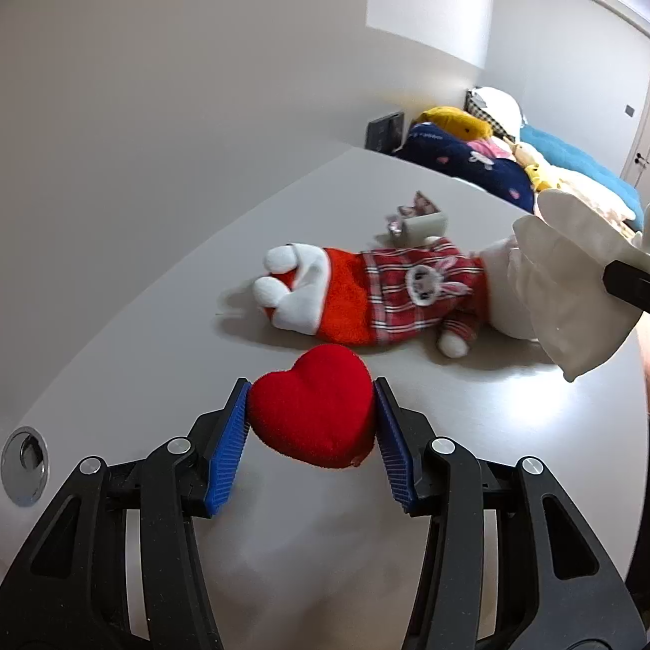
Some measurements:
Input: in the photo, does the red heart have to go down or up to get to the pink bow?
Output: up
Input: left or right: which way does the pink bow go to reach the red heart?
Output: left
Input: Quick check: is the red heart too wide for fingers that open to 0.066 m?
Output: no
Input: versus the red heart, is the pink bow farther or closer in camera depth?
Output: farther
